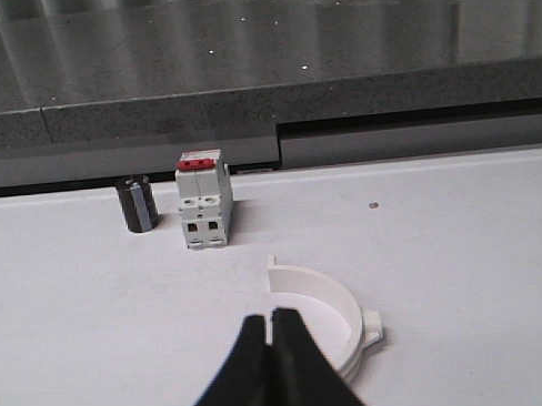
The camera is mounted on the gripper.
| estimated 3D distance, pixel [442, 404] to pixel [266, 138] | 339 mm. |
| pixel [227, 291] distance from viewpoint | 413 mm. |
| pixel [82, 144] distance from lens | 580 mm. |
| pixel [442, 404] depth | 302 mm. |
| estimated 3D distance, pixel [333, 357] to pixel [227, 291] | 106 mm. |
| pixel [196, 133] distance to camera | 565 mm. |
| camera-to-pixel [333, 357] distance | 342 mm. |
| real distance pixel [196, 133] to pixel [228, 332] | 254 mm. |
